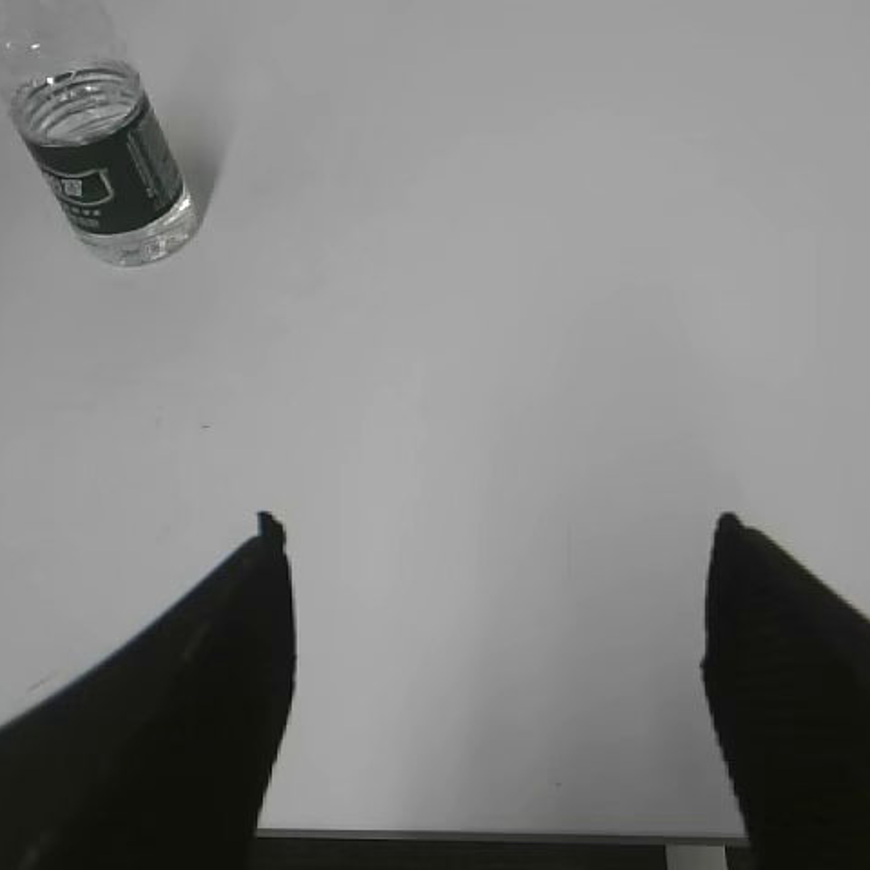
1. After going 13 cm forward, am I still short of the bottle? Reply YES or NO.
YES
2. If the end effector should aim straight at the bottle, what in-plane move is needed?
left by 17.7 cm; up by 3.6 cm
